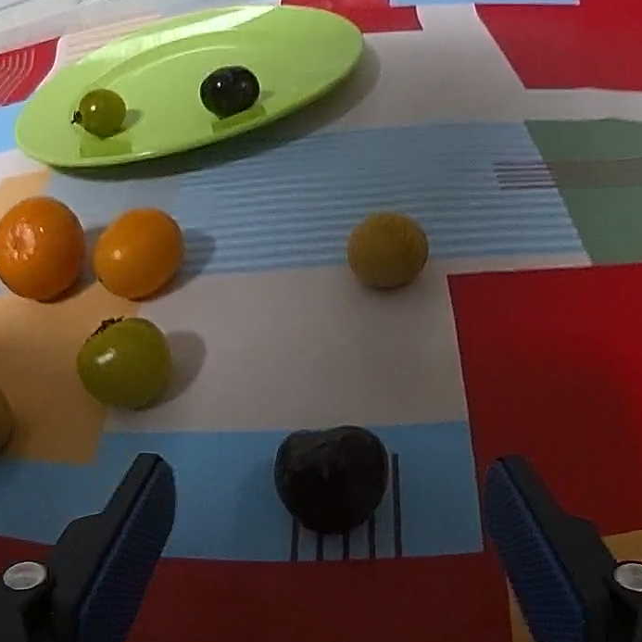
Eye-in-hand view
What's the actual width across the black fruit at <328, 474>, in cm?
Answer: Around 2.7 cm
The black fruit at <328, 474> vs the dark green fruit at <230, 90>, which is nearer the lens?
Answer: The black fruit
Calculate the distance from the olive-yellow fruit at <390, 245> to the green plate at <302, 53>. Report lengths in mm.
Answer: Around 204 mm
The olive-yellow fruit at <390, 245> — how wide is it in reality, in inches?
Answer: Around 1.0 in
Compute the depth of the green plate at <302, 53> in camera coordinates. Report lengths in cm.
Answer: Around 32.9 cm
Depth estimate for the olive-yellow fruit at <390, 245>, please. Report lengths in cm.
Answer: Around 18.2 cm
